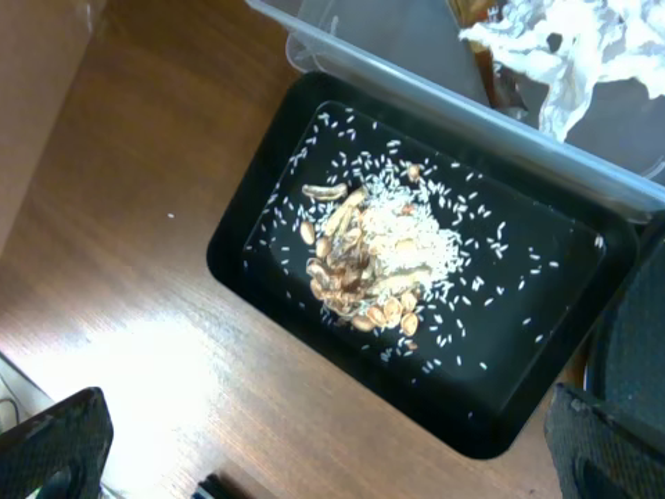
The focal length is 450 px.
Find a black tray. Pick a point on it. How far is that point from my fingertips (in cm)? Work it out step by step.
Where the fingertips would meet: pixel (328, 410), depth ≈ 9.5 cm
Black tray: pixel (471, 401), depth ≈ 34.0 cm
Forward = object depth - fingertip depth = 34.0 - 9.5 = 24.5 cm
Right of the fingertips ≈ 10.6 cm
Down from the fingertips ≈ 8.0 cm
Distance = √(forward² + right² + down²) = √(24.5² + 10.6² + 8.0²) = 27.9 cm
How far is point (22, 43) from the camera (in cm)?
42.5
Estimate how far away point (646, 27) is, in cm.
27.5
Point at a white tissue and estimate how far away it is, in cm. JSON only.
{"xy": [622, 35], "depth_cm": 27.8}
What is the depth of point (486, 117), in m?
0.247
